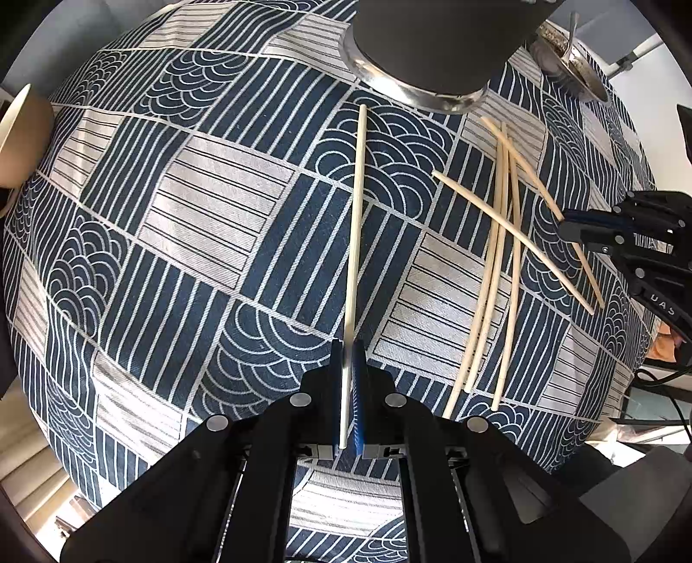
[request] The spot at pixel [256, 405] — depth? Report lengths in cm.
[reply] 12.7
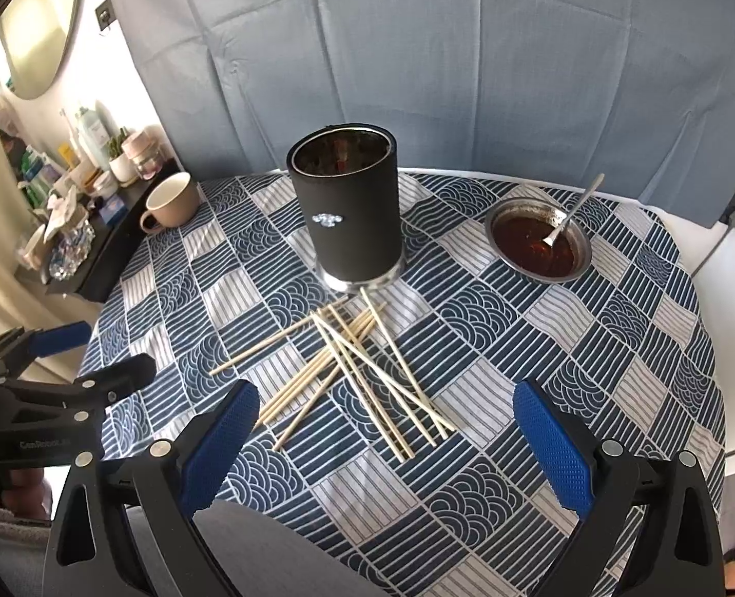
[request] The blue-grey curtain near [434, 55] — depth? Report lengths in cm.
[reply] 31.1
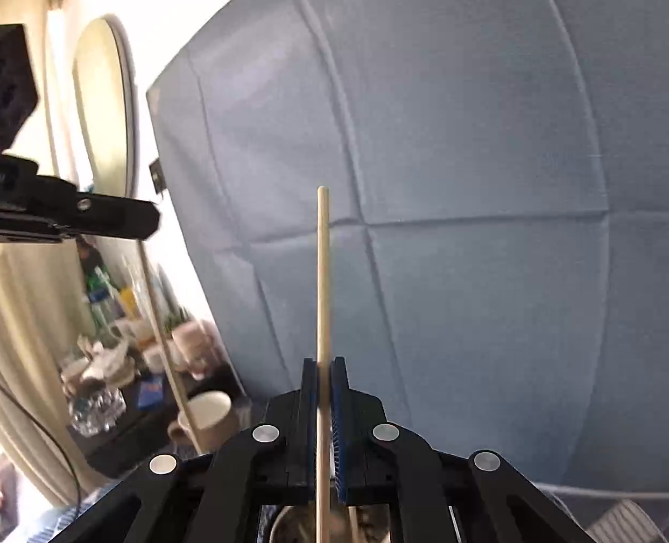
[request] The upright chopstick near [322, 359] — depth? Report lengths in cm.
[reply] 12.2
